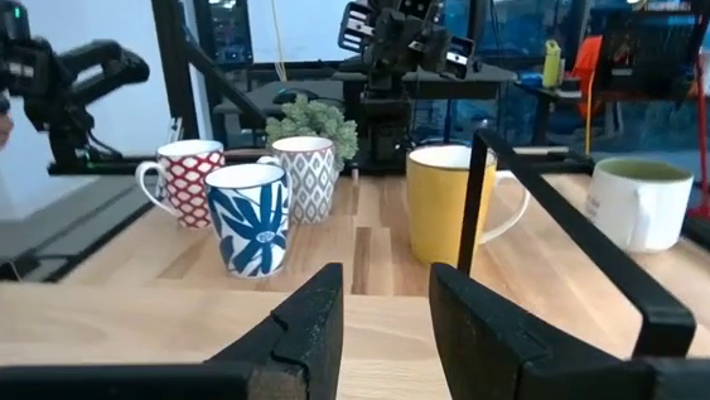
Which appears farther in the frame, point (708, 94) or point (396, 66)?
point (708, 94)

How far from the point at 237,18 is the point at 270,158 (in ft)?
10.283

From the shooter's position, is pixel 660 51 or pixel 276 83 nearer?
pixel 276 83

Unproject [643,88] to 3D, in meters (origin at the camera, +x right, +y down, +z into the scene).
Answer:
(1.478, -0.568, 2.092)

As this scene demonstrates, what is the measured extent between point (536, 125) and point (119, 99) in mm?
3055

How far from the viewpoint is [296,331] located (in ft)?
0.219

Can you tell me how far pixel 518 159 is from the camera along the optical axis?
220 millimetres

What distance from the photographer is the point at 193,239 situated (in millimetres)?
521

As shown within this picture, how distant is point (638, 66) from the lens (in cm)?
205.2

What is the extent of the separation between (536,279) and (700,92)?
2.359 metres

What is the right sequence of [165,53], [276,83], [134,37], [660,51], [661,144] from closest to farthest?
[165,53], [276,83], [660,51], [134,37], [661,144]

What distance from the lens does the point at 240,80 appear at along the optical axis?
133.82 inches

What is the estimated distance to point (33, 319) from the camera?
0.977ft

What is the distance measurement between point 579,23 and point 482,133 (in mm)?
3632

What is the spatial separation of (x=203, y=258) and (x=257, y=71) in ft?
10.071

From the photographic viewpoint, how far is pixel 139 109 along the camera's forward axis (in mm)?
3190

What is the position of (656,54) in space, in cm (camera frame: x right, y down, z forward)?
(149.3, -71.8, 202.8)

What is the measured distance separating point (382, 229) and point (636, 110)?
3.542m

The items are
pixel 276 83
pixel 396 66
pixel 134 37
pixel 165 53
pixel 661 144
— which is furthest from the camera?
pixel 661 144

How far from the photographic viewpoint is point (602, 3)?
10.281 ft

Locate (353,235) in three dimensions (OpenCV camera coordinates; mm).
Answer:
(-2, 46, 530)

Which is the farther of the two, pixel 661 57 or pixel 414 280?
pixel 661 57

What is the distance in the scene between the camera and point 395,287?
41.8 centimetres
